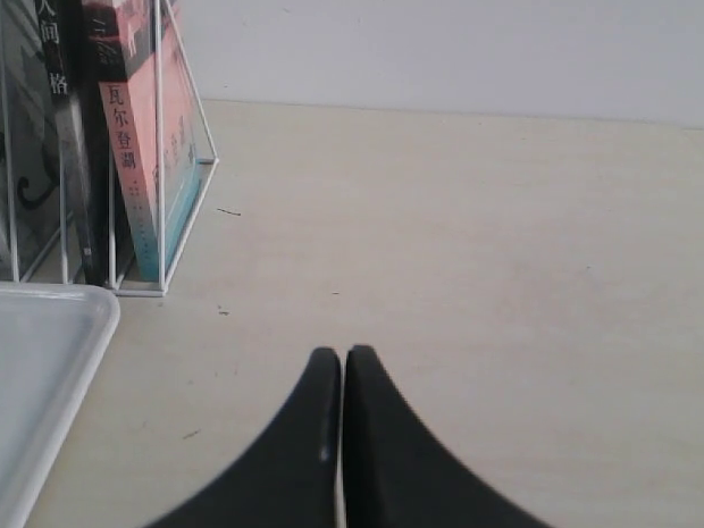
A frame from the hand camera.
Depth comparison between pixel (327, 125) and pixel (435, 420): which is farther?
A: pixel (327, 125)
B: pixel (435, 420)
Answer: A
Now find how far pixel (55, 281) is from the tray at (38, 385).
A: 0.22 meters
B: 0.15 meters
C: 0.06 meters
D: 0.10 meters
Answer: D
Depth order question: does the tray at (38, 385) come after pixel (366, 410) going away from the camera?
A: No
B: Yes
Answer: B
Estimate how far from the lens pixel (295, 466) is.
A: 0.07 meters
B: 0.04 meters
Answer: A
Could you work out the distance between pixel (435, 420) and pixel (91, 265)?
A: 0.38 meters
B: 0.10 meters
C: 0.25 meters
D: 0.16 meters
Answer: C
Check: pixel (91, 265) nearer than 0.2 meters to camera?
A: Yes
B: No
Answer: B
